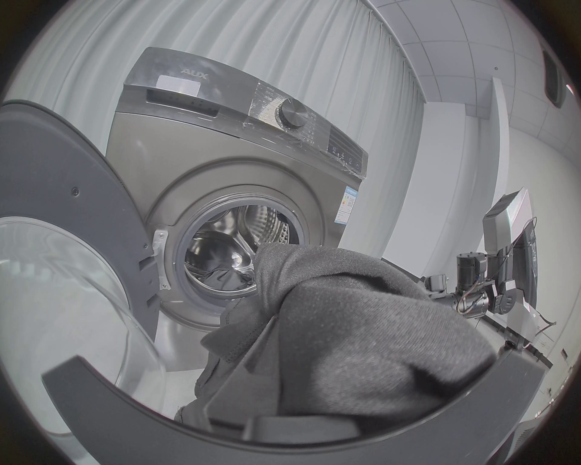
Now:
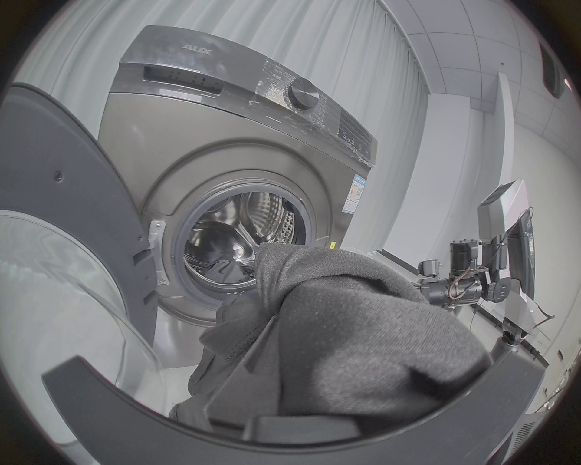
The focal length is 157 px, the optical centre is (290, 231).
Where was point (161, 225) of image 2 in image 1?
[164, 234]
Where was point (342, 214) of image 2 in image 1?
[334, 224]
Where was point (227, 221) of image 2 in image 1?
[226, 230]
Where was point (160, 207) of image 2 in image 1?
[163, 218]
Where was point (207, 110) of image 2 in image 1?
[205, 131]
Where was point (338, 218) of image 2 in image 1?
[331, 228]
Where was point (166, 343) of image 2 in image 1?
[165, 347]
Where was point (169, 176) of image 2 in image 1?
[172, 190]
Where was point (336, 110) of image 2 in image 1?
[326, 127]
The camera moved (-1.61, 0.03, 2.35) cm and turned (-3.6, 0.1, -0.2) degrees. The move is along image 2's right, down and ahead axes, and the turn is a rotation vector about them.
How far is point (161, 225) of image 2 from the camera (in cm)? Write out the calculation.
Match in image 1: (164, 234)
Lens distortion: too large to triangulate
Depth by eye ≈ 21.2 cm
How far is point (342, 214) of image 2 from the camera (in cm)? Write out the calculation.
Match in image 1: (334, 224)
Lens distortion: small
With the camera's turn undone = (334, 224) rotated by (3.6, -0.1, 0.2) degrees = (334, 214)
Shift in x = 334 - 342 = -8 px, too small to triangulate
Depth by eye ≈ 43.1 cm
